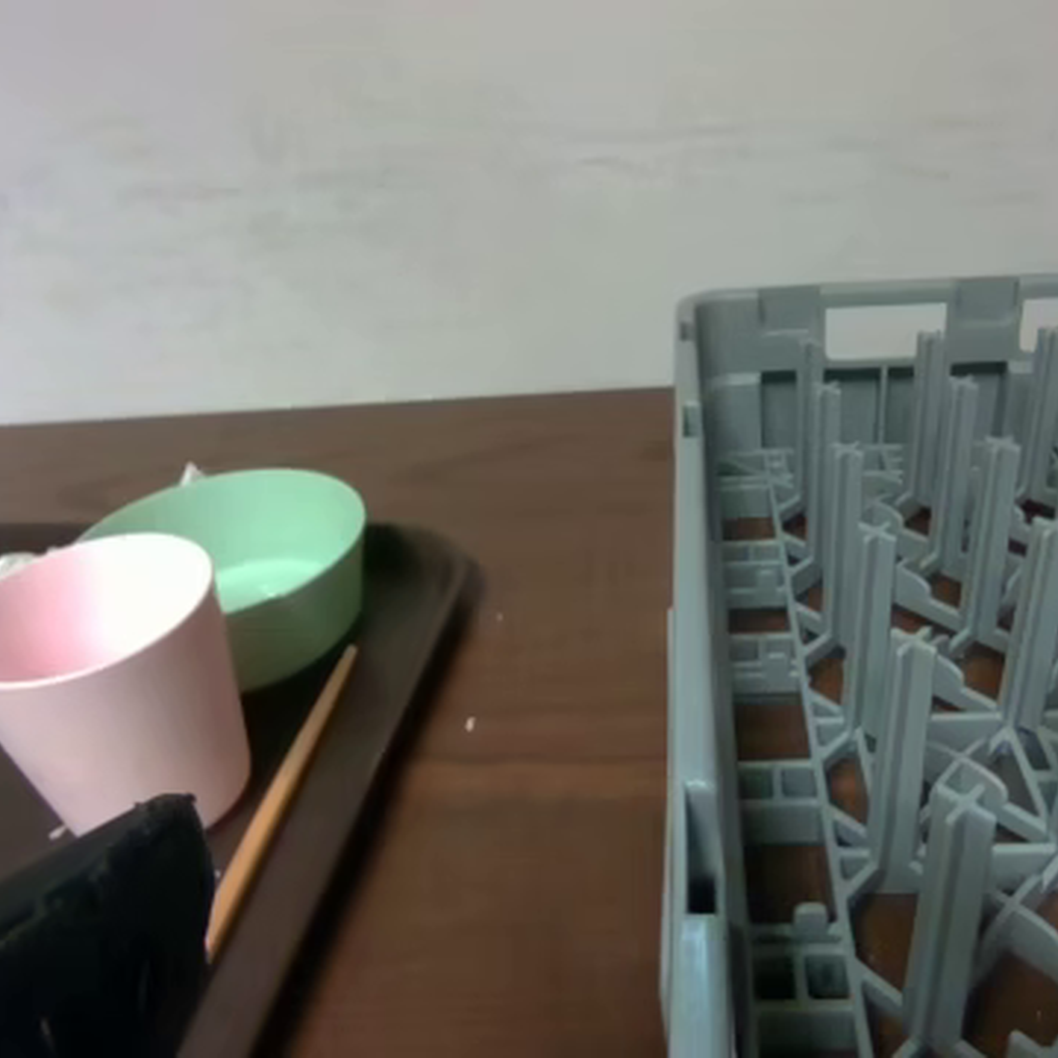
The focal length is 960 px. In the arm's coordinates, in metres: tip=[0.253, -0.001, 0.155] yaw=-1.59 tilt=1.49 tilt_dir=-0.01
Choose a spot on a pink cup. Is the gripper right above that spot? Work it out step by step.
Pink cup: at (74, 621)
Going straight down, the gripper lands: below the image
Gap right in the image ≈ -0.200 m
Gap up in the image ≈ 0.187 m
Image right, in the arm's axes = (cos(yaw), sin(yaw)) = (cos(-1.59), sin(-1.59)) = (-0.019, -1.000)
Image up, in the arm's axes = (-sin(yaw), cos(yaw)) = (1.000, -0.019)
Move = gap right × image right + gap up × image up = -0.200 × (-0.019, -1.000) + 0.187 × (1.000, -0.019) = (0.191, 0.196) m
Target = tip + move = (0.253, -0.001) + (0.191, 0.196) = (0.444, 0.195) m
Length of the move = √(0.191² + 0.196²) = 0.274 m
Lined up (within 0.02 m)? 0.274 ≥ 0.02, so no
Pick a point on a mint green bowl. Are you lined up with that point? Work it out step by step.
Mint green bowl: at (277, 518)
Going straight down, the gripper lands: below the image
Gap right in the image ≈ -0.186 m
Gap up in the image ≈ 0.312 m
Image right, in the arm's axes = (cos(yaw), sin(yaw)) = (cos(-1.59), sin(-1.59)) = (-0.019, -1.000)
Image up, in the arm's axes = (-sin(yaw), cos(yaw)) = (1.000, -0.019)
Move = gap right × image right + gap up × image up = -0.186 × (-0.019, -1.000) + 0.312 × (1.000, -0.019) = (0.316, 0.180) m
Target = tip + move = (0.253, -0.001) + (0.316, 0.180) = (0.569, 0.179) m
Length of the move = √(0.316² + 0.180²) = 0.364 m
Lined up (within 0.02 m)? 0.364 ≥ 0.02, so no
